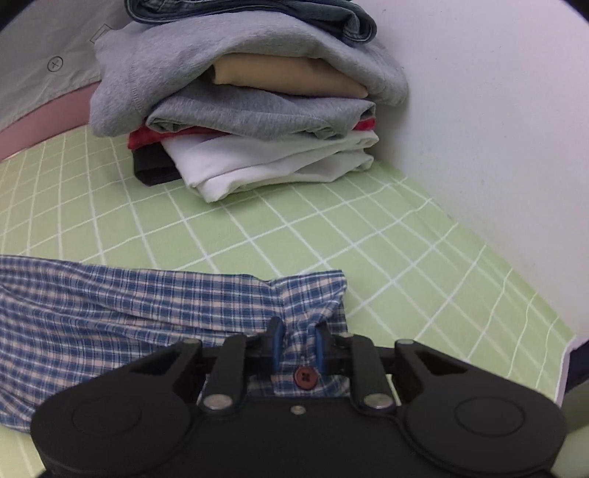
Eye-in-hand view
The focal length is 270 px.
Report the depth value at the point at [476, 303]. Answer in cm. 22.3 cm
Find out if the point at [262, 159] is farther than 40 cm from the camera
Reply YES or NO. NO
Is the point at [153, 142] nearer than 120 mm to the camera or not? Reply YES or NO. NO
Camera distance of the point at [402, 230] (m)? 0.269 m
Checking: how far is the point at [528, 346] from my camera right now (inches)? 7.9 in
